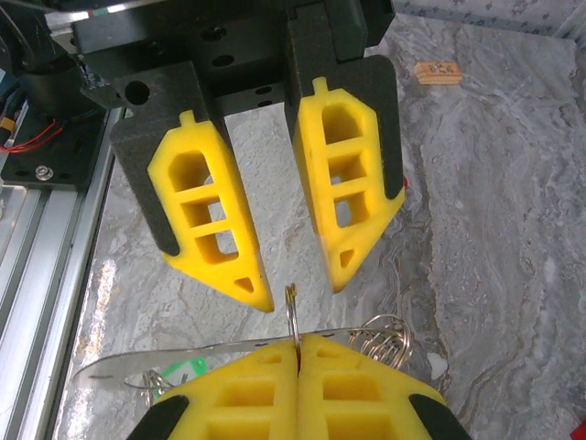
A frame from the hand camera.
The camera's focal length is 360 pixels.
1. How big is the depth gap between the spot at pixel (562, 99) and the spot at pixel (425, 116)? Report lengths in centimeters. Digits only.
8
2. Find the distance between the spot at pixel (449, 349) and the camera. Report lengths in centimeters. Digits only.
31
3. Compared with the spot at pixel (360, 116), is the spot at pixel (146, 314) farther from the camera? Reply YES or NO.
YES
4. What's the z-distance of the spot at pixel (309, 137) from the camera? Report lengths in centimeters. Digits only.
10
5. What is the distance between the camera and the spot at pixel (105, 291)? Report lengths in centimeters. Digits only.
29
6. Any idea how far the spot at pixel (562, 99) is from the spot at pixel (146, 314)? Report lengths in centimeters. Digits only.
64
